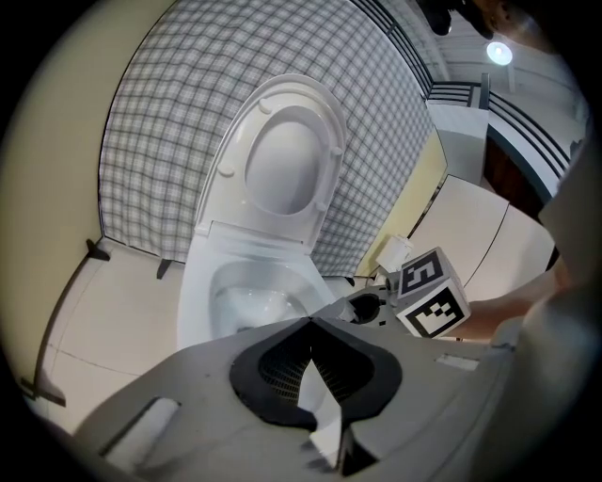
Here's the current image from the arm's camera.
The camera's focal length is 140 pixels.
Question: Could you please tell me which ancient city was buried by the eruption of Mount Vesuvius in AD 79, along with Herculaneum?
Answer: Pompeii

Question: Check whether the distance from the camera to the bowl at <246, 306> exceeds 10 in.
Answer: Yes

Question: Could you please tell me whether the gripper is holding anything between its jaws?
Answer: No, the gripper does not appear to be holding anything.

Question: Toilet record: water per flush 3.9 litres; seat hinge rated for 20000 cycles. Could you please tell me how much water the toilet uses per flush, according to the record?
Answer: 3.9 litres

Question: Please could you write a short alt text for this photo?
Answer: Fisheye view from a gripper facing a white toilet with its lid raised, in front of a checked fabric backdrop.

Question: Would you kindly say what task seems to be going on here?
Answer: The task isn't certain, but it may involve a toilet, such as cleaning it or closing its lid.

Question: Depth of the surface at <315, 245> from the viewer (inches)?
Answer: 37.6

Question: is the camera less than 6.9 in away from the surface at <278, 143>
Answer: No

